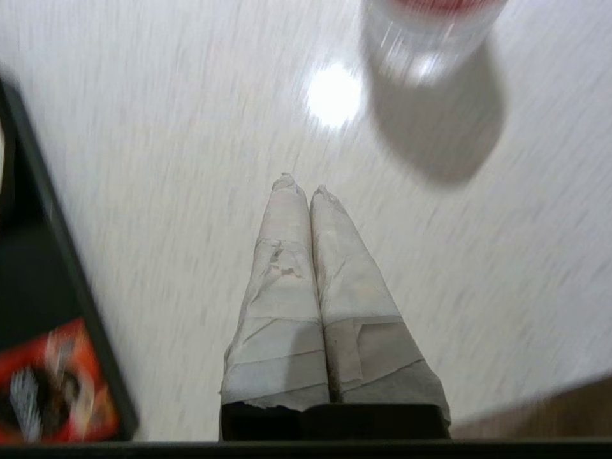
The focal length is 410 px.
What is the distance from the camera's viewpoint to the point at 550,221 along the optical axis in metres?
0.208

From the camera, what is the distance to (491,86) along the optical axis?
8.41 inches

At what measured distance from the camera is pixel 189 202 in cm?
23.2

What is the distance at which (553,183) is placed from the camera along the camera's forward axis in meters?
0.209

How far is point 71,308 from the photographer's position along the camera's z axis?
0.781ft

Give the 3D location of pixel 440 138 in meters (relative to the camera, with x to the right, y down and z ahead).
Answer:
(0.069, -0.047, 0.216)

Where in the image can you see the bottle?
(429,32)

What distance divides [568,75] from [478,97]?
42mm

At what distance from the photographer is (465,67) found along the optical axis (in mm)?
215

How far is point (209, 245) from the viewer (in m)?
0.230

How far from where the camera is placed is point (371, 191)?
0.220 m

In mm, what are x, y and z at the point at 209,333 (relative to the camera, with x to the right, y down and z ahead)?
(-55, 59, 229)

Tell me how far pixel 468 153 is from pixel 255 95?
0.118 metres

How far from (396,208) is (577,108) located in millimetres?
98

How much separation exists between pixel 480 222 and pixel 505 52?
86 millimetres
